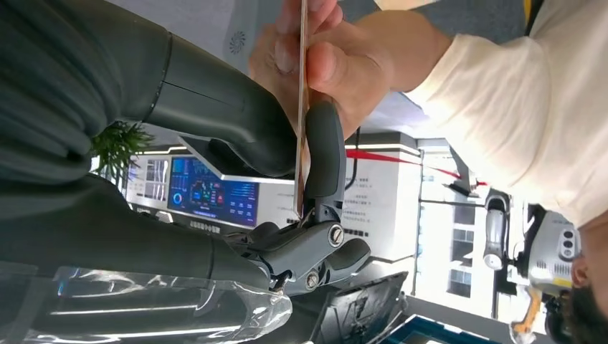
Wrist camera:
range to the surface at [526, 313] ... 145.3 cm
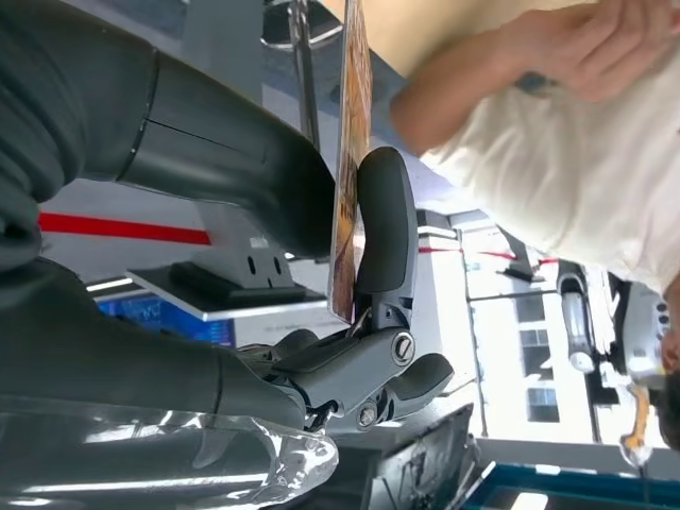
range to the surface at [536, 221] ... 61.1 cm
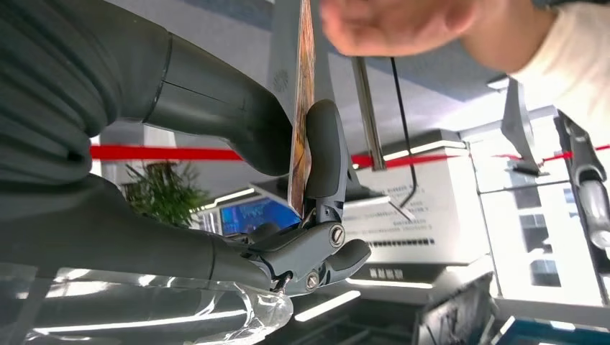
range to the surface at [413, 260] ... 540.5 cm
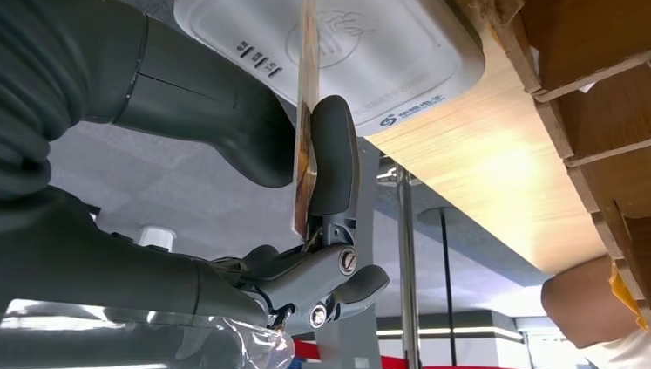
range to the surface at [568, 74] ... 10.5 cm
